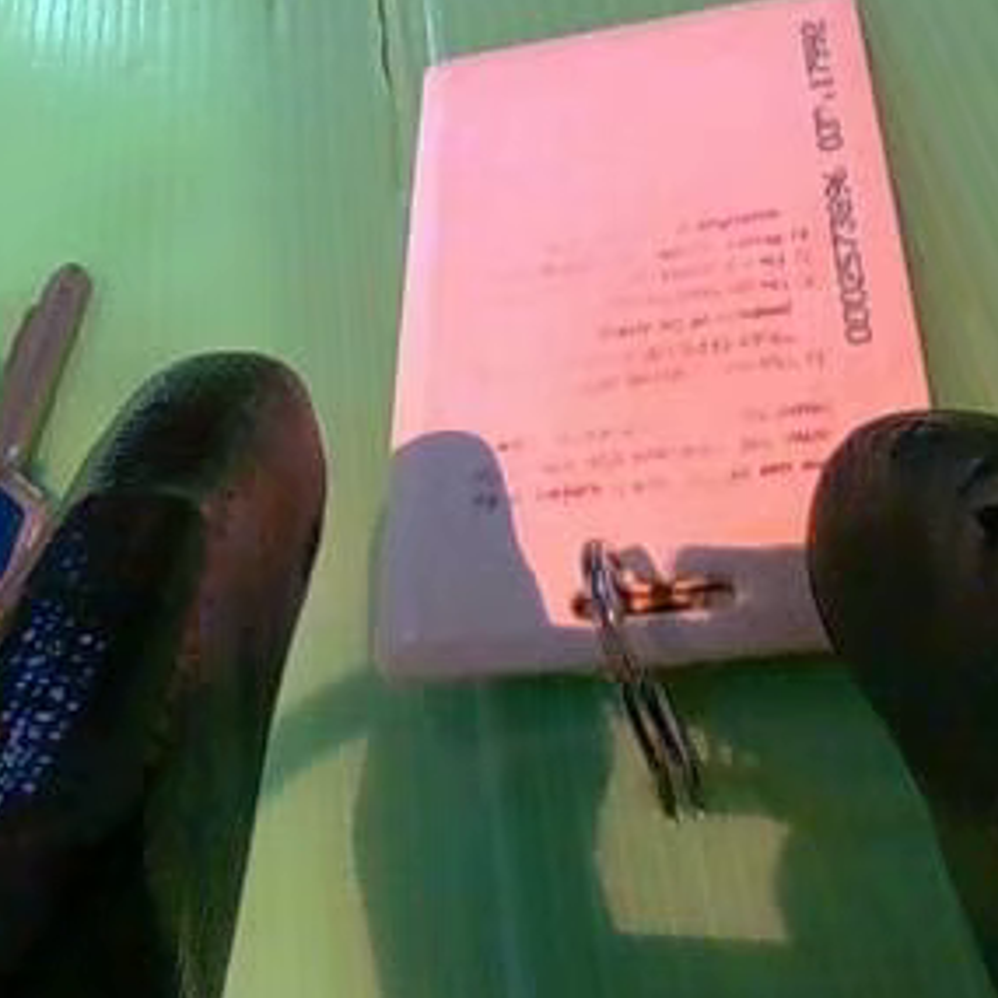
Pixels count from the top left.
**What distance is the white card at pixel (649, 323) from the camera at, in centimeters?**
roughly 13.4 cm

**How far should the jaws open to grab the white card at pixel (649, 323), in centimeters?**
roughly 5.0 cm

